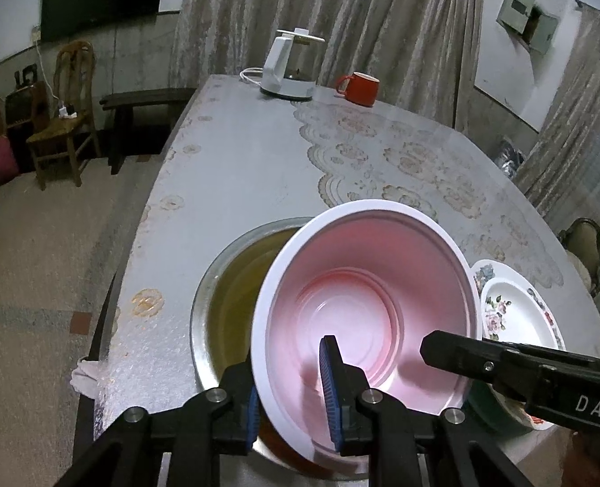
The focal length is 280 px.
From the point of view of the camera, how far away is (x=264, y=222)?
27.2 centimetres

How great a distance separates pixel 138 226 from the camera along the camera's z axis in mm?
232

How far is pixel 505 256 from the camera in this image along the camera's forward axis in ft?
1.177

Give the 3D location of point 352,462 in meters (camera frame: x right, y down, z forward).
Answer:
(0.021, 0.080, 0.076)

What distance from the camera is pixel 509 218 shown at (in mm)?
476

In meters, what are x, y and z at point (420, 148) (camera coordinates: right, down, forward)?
(0.283, -0.228, 0.576)

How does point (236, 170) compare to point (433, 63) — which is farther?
point (433, 63)

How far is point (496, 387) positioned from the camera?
85 millimetres

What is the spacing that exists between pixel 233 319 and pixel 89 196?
177.6 cm

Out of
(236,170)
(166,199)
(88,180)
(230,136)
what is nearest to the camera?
(166,199)

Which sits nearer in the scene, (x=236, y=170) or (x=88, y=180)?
(x=236, y=170)

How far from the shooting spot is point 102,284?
99.7 cm

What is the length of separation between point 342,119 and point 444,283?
52.0 centimetres

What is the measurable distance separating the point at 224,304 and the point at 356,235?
0.269ft

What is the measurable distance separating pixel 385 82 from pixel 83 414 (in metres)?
2.250

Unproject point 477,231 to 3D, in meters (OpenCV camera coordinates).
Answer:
(0.291, -0.027, 0.383)

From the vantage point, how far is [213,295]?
14.6 centimetres

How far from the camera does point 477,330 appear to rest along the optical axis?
0.369 ft

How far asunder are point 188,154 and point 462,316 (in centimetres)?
35.3

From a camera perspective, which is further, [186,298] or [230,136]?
[230,136]

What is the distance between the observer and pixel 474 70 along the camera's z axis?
54.17 inches

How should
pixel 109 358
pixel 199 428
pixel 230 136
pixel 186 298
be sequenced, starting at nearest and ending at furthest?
pixel 199 428 < pixel 109 358 < pixel 186 298 < pixel 230 136

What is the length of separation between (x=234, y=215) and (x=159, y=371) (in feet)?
0.540
